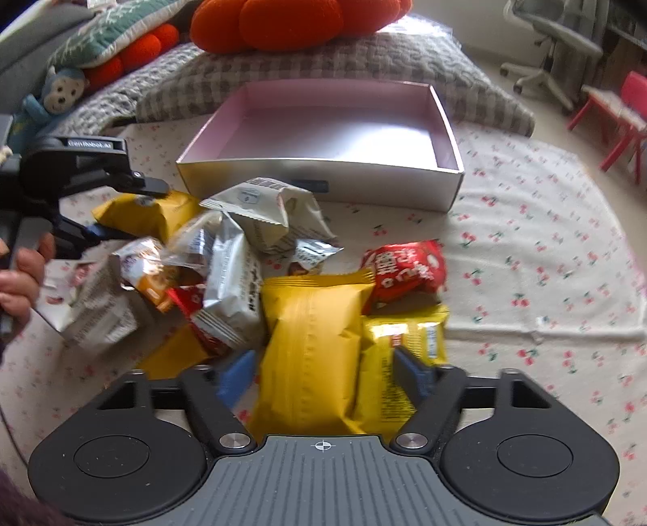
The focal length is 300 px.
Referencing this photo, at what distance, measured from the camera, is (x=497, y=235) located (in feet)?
0.77

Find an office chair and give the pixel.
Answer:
[553, 44]

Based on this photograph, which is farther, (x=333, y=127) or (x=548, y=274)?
(x=333, y=127)

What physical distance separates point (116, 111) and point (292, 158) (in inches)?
17.44

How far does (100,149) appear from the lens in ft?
0.52

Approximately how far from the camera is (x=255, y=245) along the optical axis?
216 millimetres

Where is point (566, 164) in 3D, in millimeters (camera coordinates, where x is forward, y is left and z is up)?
(298, -339, 160)

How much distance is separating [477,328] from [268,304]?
142mm

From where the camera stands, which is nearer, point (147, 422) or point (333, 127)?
point (147, 422)

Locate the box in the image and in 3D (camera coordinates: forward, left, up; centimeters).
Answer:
[324, 120], at (34.3, 0.0, 19.9)

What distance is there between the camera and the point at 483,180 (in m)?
0.28

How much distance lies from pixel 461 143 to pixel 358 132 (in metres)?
0.13

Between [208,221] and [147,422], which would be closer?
[147,422]

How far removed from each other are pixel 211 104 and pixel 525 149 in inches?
17.88

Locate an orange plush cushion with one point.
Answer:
[283, 19]

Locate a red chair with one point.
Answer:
[623, 110]

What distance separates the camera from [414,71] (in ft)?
1.07

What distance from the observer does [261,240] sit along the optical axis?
211 mm

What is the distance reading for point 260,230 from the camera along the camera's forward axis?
7.87 inches

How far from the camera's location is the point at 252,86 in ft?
1.13

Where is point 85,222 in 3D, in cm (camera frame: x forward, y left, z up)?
(29.2, 30.6, 7.3)

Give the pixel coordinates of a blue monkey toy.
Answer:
(60, 91)

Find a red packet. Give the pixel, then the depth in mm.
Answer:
[404, 269], 182 mm
